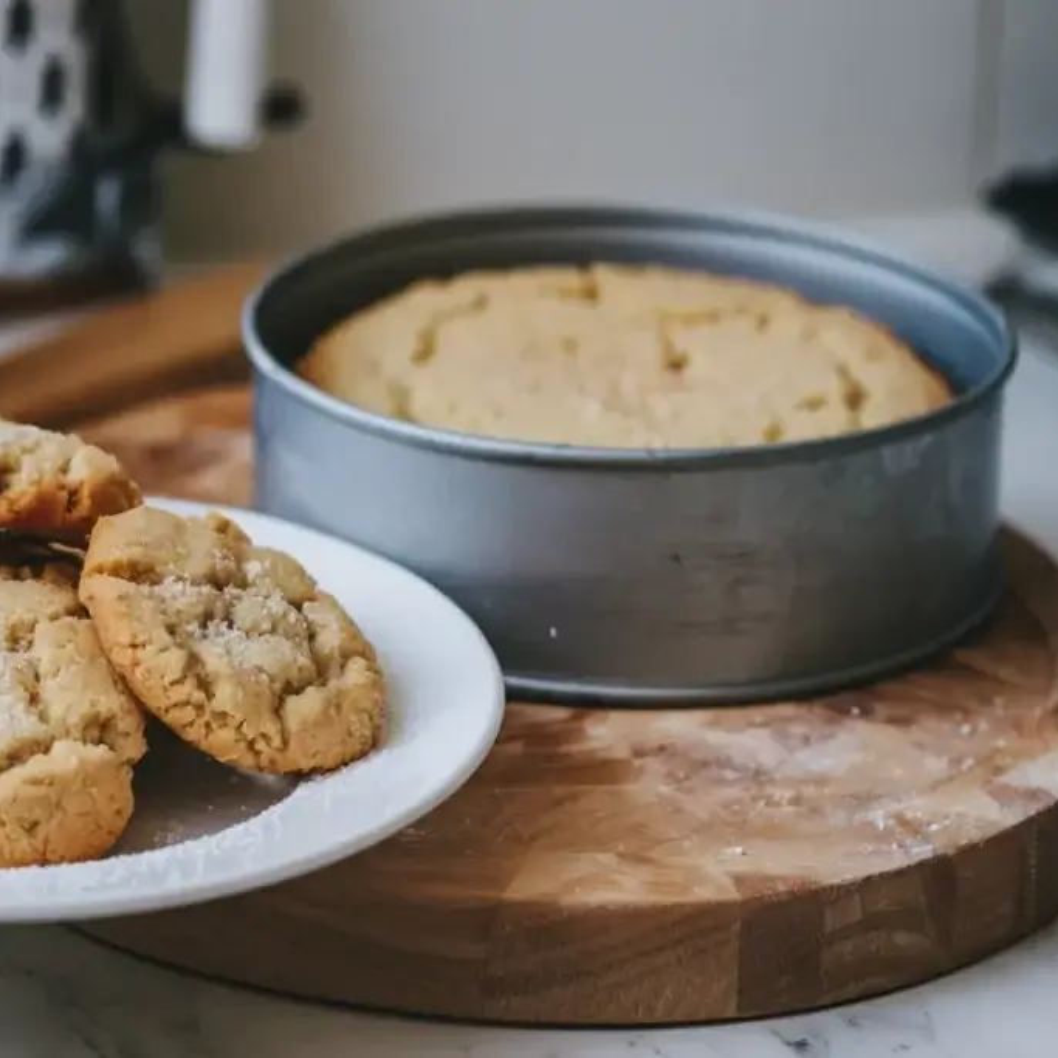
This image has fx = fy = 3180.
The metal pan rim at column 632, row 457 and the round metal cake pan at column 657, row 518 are 0.019m apart.
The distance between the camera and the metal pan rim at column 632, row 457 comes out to 0.780m.
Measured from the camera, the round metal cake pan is 0.789m away.
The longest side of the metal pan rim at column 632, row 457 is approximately 0.204m.
